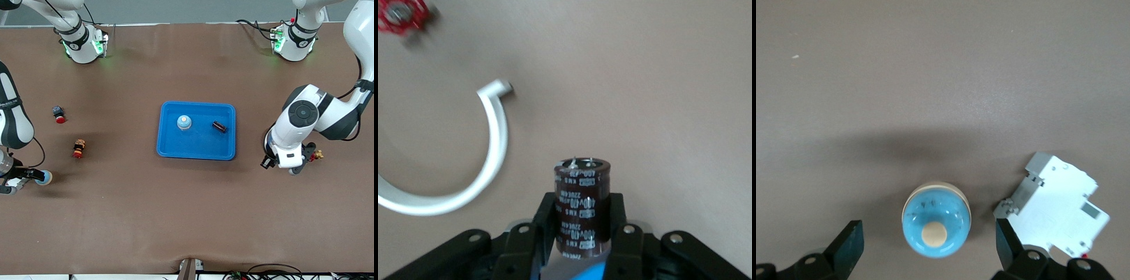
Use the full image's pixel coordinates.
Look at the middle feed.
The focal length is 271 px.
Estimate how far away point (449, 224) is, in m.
0.296
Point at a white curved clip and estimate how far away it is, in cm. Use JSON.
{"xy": [497, 140], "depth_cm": 26.2}
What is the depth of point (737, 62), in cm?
28.4
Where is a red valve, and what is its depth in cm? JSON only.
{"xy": [399, 10], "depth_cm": 24.2}
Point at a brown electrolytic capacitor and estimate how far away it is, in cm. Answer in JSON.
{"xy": [582, 205], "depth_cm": 13.3}
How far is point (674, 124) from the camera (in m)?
0.289
